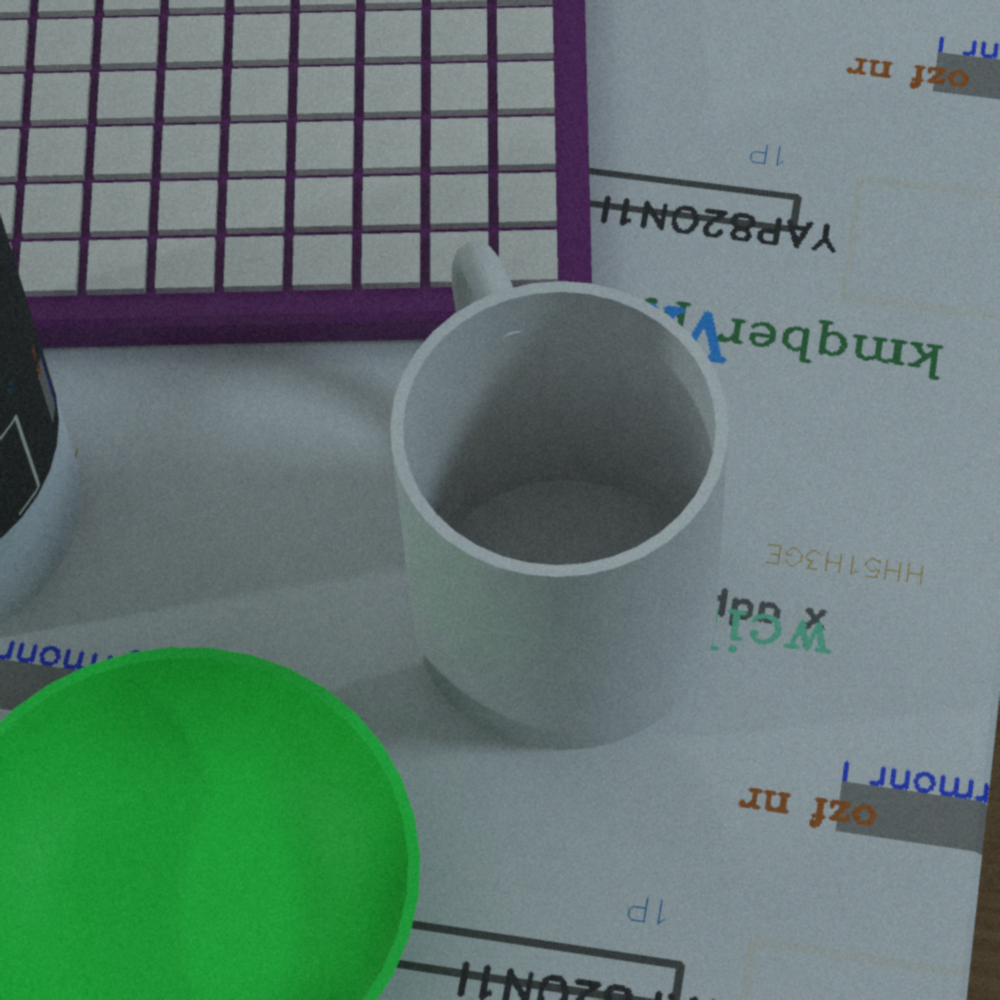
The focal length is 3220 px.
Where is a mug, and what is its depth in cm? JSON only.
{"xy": [560, 479], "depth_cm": 86.9}
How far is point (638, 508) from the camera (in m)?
0.865
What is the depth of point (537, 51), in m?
0.921
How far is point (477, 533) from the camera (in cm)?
86.3
